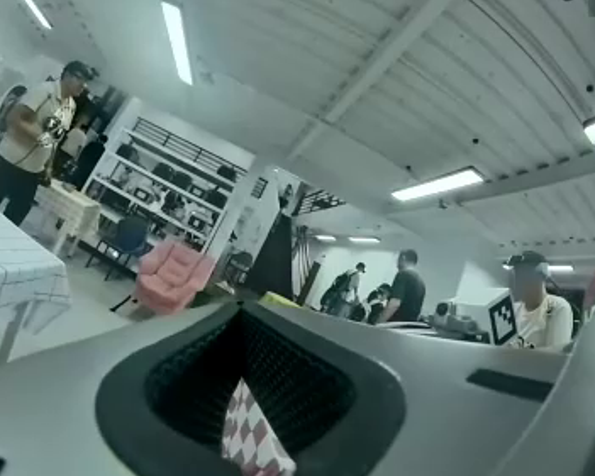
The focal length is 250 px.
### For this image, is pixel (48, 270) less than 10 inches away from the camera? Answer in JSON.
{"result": false}

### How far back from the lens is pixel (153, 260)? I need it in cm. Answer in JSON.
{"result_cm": 243.5}

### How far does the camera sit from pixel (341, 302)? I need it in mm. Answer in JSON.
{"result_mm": 5595}

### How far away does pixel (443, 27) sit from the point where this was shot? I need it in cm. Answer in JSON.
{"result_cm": 134.3}

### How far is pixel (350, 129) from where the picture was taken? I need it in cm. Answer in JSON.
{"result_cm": 297.7}

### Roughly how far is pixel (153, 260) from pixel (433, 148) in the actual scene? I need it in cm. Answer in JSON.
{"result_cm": 329.6}

